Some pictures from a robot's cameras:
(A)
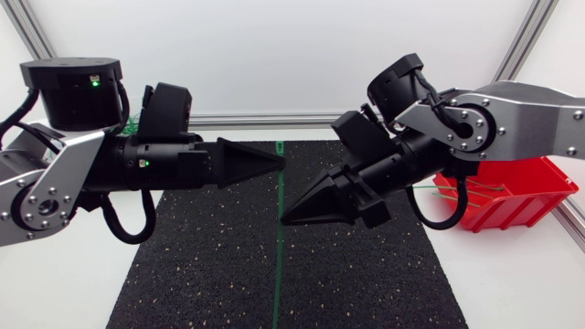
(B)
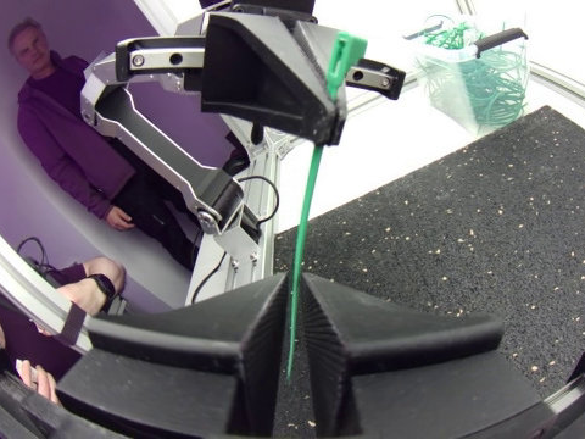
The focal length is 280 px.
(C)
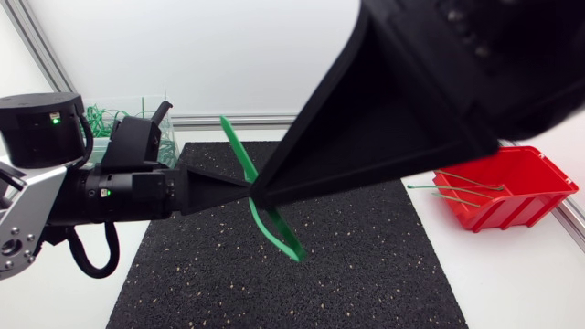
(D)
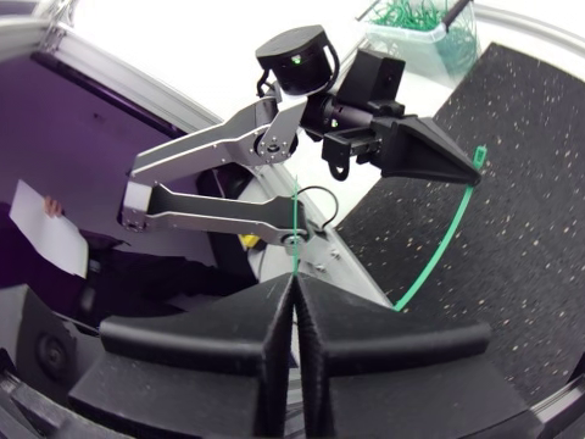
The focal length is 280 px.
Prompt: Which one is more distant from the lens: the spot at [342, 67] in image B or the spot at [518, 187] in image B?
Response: the spot at [518, 187] in image B

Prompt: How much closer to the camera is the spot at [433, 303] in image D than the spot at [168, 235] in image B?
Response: 86.1 centimetres

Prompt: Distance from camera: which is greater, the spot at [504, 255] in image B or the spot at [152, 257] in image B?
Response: the spot at [152, 257] in image B

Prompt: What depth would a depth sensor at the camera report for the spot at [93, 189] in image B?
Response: 98.2 centimetres

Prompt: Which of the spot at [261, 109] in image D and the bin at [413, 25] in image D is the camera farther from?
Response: the bin at [413, 25] in image D

